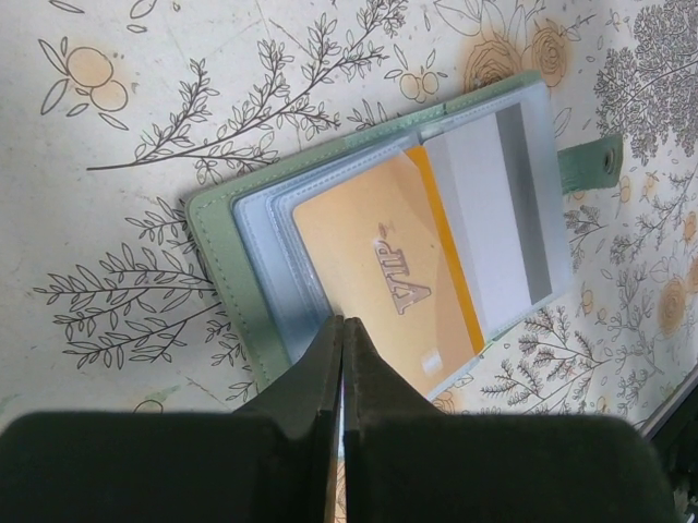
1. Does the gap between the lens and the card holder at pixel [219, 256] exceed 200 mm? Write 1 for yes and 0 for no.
0
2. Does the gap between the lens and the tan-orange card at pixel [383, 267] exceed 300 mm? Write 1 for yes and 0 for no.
0
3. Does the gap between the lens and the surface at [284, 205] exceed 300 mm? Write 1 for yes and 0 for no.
0
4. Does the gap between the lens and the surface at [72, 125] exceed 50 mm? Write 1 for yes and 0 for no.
1
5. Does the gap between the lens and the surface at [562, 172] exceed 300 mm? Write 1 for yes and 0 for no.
0
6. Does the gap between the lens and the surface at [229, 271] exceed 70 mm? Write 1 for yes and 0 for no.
1
